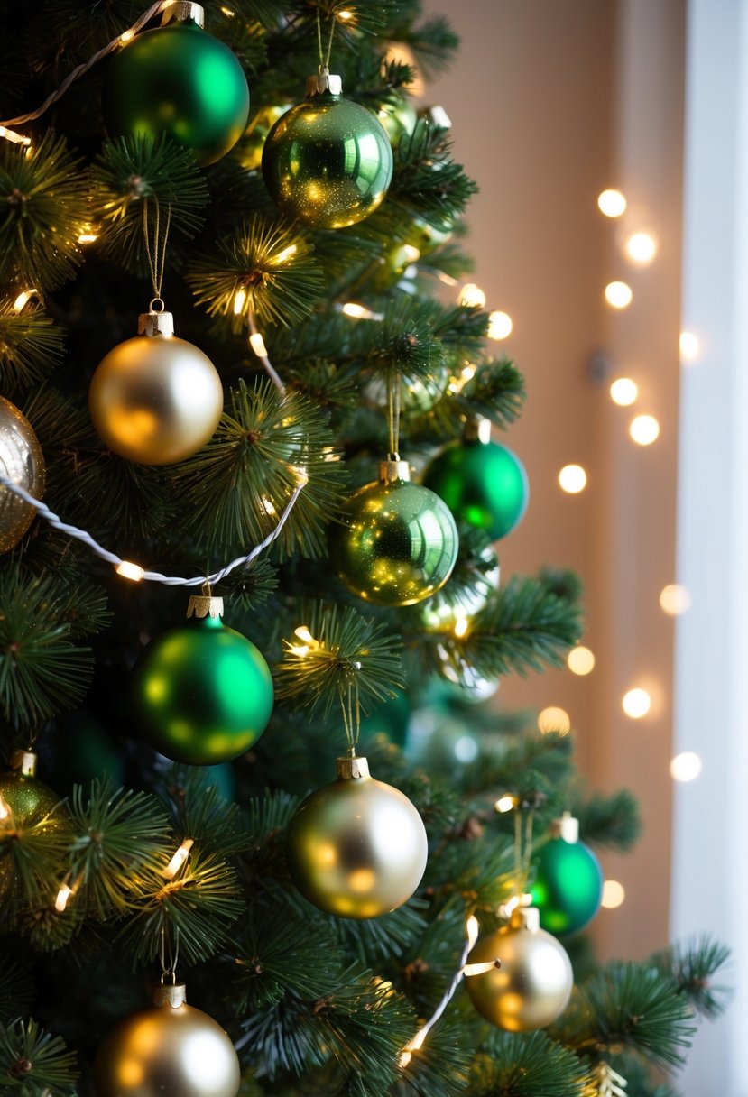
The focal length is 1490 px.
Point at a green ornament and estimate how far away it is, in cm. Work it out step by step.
Location: (202, 694)
Endpoints: (184, 761), (219, 601)
Apparent size = √((219 - 184)² + (761 - 601)²) = 164 px
Physical size ≈ 7.8 cm
Distance = focal length · physical size / apparent size = 1490 · 7.8 / 164 = 70.9 cm
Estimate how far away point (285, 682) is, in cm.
77.8
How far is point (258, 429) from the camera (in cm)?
72.2
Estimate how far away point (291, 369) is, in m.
0.820
